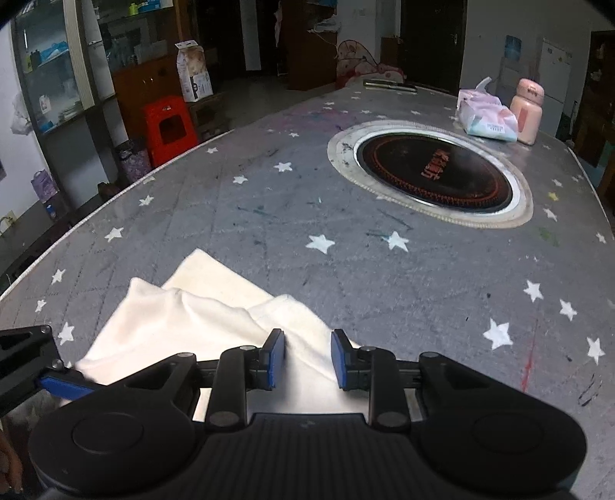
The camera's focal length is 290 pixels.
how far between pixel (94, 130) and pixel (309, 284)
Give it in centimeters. ~188.8 cm
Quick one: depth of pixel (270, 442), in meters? ~0.049 m
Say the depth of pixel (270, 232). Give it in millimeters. ~263 mm
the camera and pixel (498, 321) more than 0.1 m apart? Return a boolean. true
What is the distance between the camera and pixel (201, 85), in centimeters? ~170.7 cm
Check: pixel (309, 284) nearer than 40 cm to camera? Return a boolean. true
